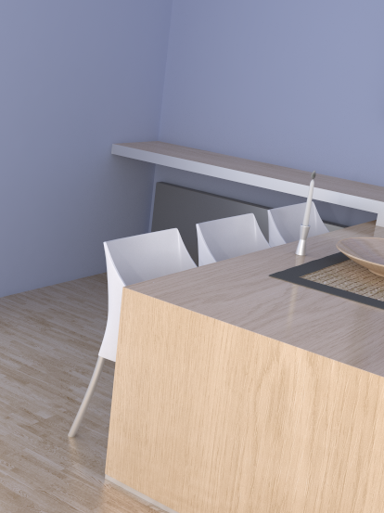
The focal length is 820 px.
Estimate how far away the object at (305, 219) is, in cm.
332.2
